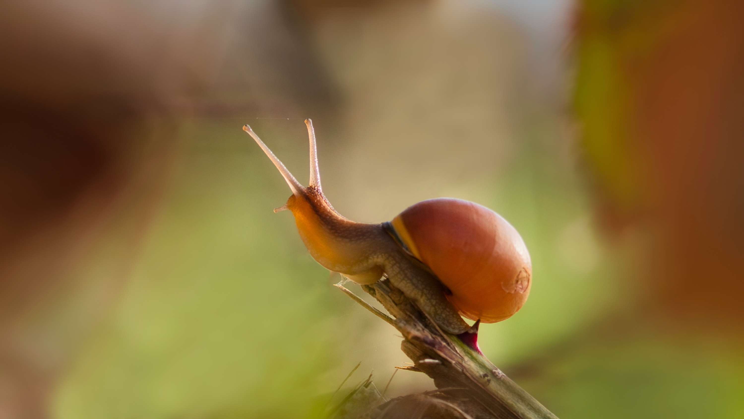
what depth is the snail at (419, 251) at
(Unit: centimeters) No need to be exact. 6 centimeters.
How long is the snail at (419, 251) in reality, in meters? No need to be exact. 0.04 meters.
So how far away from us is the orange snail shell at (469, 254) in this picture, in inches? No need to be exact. 2 inches.
